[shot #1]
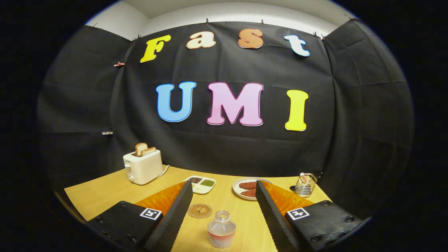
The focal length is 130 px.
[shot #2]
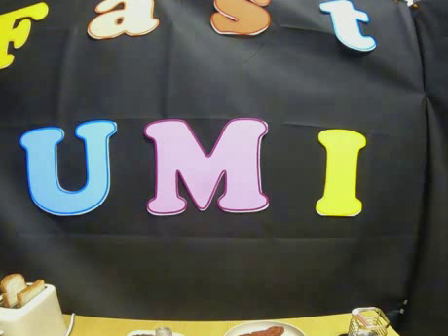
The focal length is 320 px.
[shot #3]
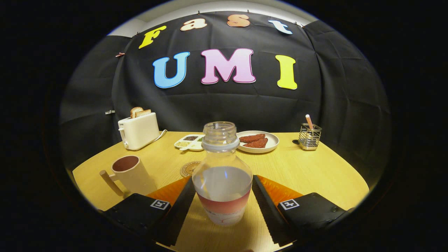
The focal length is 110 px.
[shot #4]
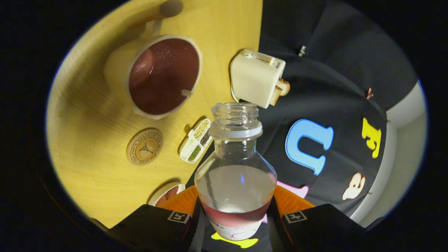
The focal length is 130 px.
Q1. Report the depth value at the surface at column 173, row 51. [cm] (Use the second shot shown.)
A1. around 90.7 cm

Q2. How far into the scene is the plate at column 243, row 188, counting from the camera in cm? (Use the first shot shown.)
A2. around 51.8 cm

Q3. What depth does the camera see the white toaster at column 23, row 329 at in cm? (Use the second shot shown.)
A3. around 47.6 cm

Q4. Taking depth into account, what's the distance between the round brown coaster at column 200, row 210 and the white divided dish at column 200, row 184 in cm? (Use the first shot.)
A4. around 19.4 cm

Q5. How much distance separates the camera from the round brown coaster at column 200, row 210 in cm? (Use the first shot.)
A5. around 34.1 cm

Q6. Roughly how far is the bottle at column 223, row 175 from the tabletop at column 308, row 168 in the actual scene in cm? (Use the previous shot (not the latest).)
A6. around 30.5 cm

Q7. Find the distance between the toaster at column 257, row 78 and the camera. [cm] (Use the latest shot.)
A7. around 35.4 cm

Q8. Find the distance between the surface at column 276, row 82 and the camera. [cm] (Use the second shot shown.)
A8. around 91.8 cm

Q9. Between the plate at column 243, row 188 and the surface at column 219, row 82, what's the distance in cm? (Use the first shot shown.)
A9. around 69.9 cm

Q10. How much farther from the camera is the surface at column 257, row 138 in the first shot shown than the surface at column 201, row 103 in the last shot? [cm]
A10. 39.9 cm

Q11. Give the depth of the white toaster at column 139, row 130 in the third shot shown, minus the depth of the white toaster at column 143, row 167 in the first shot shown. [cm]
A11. -9.3 cm

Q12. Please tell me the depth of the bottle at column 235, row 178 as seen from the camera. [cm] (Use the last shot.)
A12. around 7.9 cm

